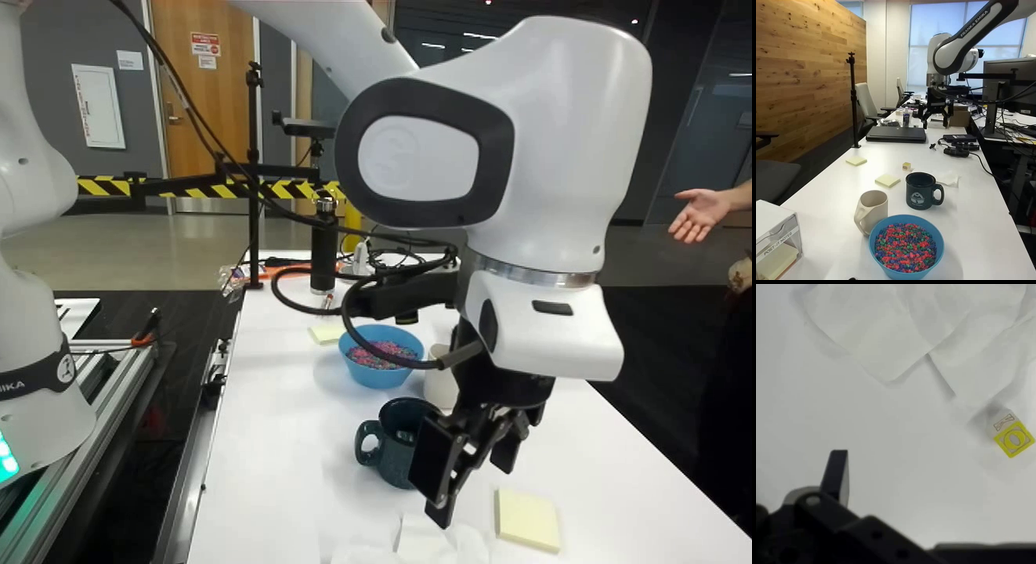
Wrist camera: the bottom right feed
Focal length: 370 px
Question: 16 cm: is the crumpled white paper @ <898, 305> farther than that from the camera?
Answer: Yes.

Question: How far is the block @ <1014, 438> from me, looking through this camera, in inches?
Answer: 14.2 in.

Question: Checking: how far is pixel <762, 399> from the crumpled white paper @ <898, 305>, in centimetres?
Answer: 16.6 cm.

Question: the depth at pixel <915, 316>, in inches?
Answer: 13.3 in.

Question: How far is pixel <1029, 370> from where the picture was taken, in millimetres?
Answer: 365 mm.

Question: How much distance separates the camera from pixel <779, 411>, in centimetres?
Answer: 37.9 cm.

